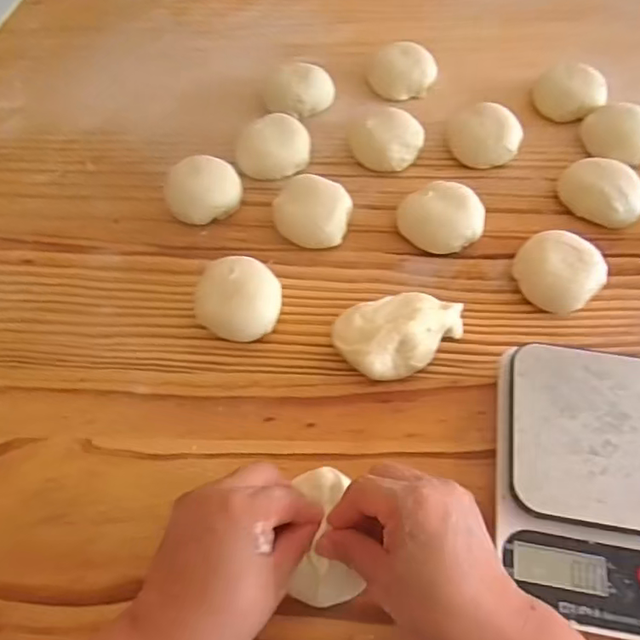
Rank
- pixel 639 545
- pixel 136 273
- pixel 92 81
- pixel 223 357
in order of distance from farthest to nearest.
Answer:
pixel 92 81
pixel 136 273
pixel 223 357
pixel 639 545

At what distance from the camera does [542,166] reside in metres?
0.505

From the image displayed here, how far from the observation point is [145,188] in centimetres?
51.4

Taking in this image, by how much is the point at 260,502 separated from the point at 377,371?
14.8 centimetres

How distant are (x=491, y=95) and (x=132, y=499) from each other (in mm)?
484

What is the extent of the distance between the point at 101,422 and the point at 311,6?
1.695ft

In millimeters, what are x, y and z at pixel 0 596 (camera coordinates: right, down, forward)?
(-199, 172, 348)

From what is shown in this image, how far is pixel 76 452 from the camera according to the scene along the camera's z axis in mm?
392

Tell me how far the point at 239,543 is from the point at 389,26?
578mm

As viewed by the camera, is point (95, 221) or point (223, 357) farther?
point (95, 221)

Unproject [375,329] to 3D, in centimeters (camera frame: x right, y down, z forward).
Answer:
(4.0, 0.7, 40.4)

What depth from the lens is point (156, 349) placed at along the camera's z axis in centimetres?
43.3

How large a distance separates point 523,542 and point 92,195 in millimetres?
452

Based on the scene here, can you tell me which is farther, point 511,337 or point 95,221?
point 95,221

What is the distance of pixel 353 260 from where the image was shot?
1.550 feet

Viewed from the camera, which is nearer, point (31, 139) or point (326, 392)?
point (326, 392)

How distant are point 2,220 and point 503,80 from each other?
1.633 ft

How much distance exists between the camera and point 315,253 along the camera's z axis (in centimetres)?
47.4

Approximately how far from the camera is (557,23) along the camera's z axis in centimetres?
61.1

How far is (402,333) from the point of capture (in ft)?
1.323

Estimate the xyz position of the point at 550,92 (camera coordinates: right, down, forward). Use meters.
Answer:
(0.222, -0.220, 0.538)

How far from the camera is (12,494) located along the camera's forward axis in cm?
37.5

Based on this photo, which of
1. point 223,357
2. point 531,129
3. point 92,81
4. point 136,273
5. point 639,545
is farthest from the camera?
point 92,81
